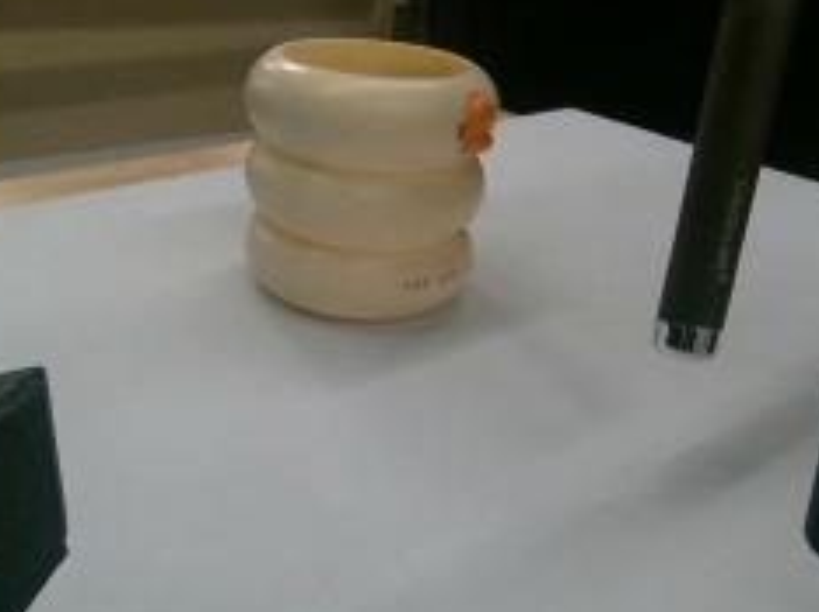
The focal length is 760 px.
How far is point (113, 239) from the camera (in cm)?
38.2
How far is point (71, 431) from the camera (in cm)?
25.4
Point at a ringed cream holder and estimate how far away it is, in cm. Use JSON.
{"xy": [372, 110], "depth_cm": 27.5}
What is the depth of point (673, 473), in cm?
25.8
